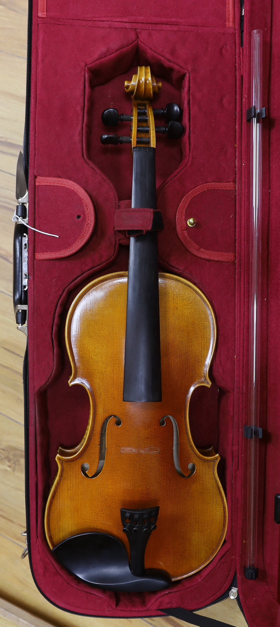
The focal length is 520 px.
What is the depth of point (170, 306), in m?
0.587
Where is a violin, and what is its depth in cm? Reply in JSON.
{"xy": [139, 402], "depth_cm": 55.8}
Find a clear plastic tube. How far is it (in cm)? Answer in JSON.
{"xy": [256, 301], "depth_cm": 61.4}
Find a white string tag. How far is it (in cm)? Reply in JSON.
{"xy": [28, 226], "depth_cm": 60.2}
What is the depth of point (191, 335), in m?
0.592
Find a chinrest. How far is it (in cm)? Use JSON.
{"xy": [106, 564], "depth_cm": 58.1}
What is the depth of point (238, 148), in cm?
62.7
